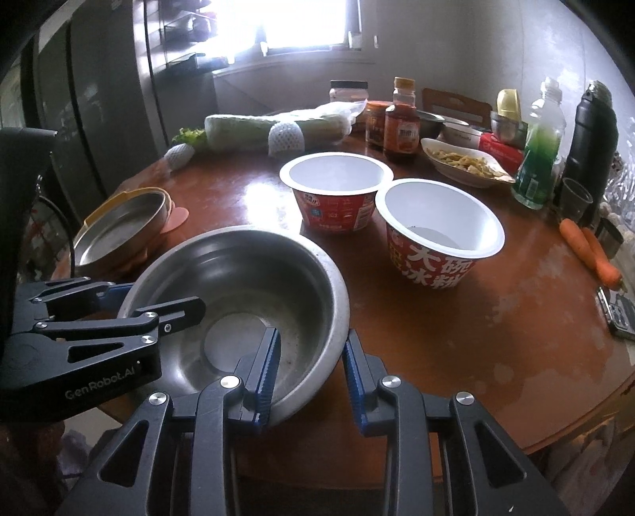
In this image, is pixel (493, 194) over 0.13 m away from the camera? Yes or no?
Yes

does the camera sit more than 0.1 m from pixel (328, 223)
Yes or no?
Yes

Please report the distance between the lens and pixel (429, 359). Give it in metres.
Approximately 0.142 m.

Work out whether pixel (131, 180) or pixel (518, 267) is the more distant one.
Pixel (131, 180) is further away.

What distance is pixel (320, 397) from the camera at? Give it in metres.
The depth is 0.132 m.

